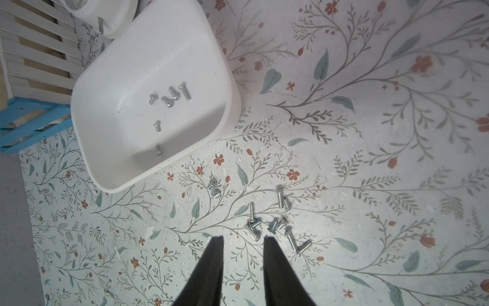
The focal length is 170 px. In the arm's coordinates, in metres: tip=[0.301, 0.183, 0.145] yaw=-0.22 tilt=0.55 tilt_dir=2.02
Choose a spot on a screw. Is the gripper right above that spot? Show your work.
Screw: pixel (182, 87)
Going straight down, the gripper lands at: (280, 188)
Error right in the image ≈ -0.144 m
Error up in the image ≈ 0.130 m
Image right, in the arm's axes = (cos(yaw), sin(yaw)) = (cos(-0.22), sin(-0.22)) = (0.976, -0.218)
Image up, in the arm's axes = (-sin(yaw), cos(yaw)) = (0.218, 0.976)
Move = error right * image right + error up * image up = -0.144 * (0.976, -0.218) + 0.130 * (0.218, 0.976) = (-0.112, 0.158) m
Target = tip + move = (0.301, 0.183) + (-0.112, 0.158) = (0.189, 0.341) m
Distance to move = sqrt((-0.112)^2 + 0.158^2) = 0.194 m
Lined up (within 0.02 m)? 0.194 >= 0.02, so no
